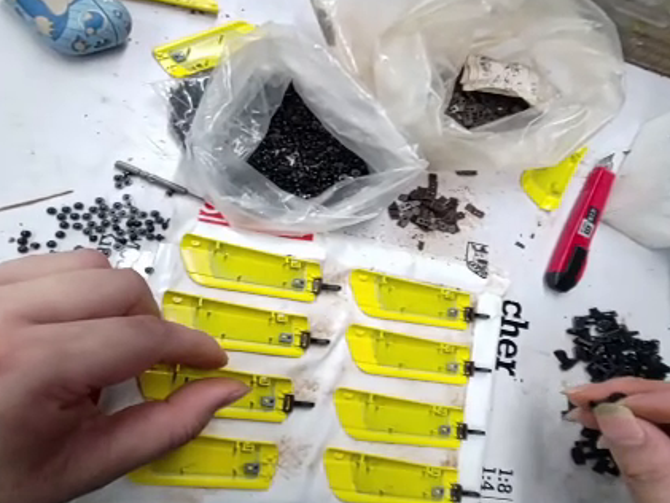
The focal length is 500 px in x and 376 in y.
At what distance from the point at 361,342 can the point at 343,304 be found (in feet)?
0.094

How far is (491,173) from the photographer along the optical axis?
0.350 meters

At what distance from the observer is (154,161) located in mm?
256

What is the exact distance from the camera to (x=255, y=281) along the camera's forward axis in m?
0.257

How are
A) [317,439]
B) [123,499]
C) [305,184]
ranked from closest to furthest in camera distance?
[123,499] < [317,439] < [305,184]

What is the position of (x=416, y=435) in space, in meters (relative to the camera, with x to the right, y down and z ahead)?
(0.041, 0.128, 0.266)

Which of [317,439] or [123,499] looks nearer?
[123,499]

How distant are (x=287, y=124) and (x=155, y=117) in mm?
73

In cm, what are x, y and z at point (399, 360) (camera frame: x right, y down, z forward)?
(3.4, 7.8, 27.6)

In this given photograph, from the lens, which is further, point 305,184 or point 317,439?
point 305,184

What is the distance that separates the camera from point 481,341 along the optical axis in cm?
30.5

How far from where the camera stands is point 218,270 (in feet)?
0.820

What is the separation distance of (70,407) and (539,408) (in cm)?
26.7

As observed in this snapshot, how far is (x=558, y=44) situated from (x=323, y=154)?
0.186 meters

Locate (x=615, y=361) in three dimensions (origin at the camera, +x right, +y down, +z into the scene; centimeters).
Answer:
(16.9, 9.1, 33.5)

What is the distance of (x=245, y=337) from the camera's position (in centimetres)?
24.5

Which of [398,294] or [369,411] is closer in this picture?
[369,411]

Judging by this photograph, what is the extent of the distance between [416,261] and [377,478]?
15.3 centimetres

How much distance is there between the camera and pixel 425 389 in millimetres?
278

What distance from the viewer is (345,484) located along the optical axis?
242 mm

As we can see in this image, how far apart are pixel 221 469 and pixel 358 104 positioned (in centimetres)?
24.5

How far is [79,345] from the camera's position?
0.135 m

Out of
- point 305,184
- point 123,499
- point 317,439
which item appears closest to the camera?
point 123,499
